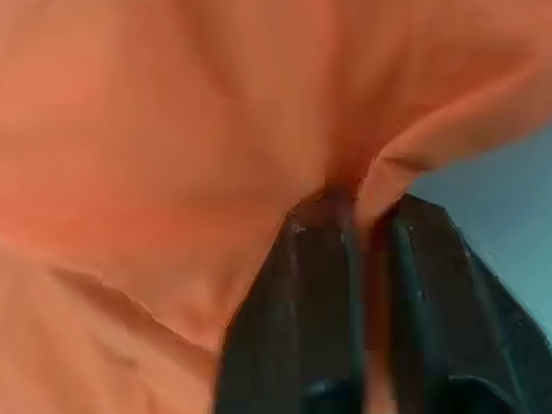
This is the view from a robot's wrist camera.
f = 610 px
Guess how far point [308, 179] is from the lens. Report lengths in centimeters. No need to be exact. 9 cm or so.
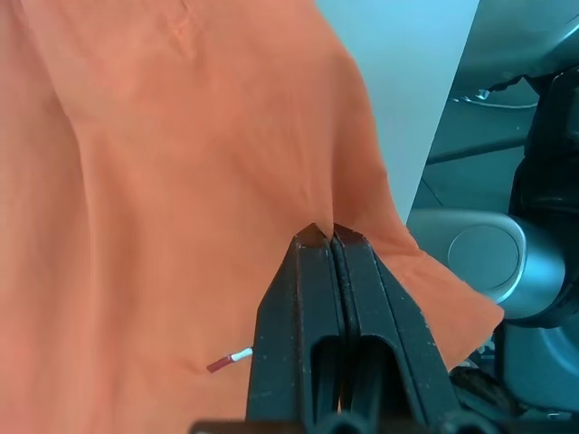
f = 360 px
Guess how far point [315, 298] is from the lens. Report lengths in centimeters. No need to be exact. 7 cm or so.
